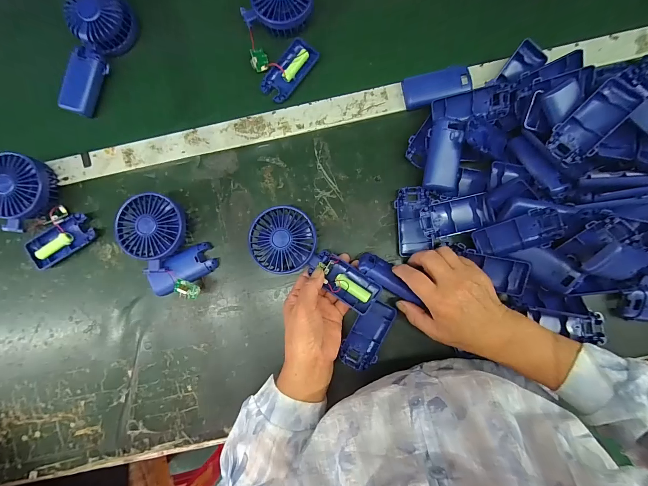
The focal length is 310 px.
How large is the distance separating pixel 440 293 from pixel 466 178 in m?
0.178

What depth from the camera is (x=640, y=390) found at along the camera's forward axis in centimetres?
27.3

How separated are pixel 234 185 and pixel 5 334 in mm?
387

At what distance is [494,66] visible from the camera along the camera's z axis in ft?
1.358

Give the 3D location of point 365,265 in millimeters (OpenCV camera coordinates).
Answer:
(52, 29, 387)

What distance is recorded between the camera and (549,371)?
0.312m

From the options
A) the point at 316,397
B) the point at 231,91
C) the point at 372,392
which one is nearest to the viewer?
the point at 372,392

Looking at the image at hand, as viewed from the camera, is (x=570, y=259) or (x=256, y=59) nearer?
(x=570, y=259)

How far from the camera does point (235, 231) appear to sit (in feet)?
1.430

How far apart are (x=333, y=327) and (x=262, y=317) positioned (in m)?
0.108

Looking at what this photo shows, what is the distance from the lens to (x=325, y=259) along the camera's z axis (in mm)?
402

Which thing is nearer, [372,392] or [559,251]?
[372,392]

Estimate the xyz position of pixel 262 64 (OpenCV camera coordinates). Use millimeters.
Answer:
(-89, -259, 446)

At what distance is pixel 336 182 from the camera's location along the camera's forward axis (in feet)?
1.429

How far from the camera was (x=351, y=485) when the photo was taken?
223mm

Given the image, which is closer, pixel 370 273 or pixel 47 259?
pixel 370 273

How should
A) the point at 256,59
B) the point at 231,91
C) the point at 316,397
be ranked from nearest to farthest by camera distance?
the point at 316,397
the point at 256,59
the point at 231,91

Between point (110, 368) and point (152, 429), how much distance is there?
102 mm

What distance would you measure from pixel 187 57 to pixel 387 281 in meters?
0.536

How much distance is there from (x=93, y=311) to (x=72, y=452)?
0.194 m

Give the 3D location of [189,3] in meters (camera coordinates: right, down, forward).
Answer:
(-0.223, -0.399, 0.511)

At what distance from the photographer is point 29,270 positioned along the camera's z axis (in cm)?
43.8

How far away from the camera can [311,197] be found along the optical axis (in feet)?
1.431
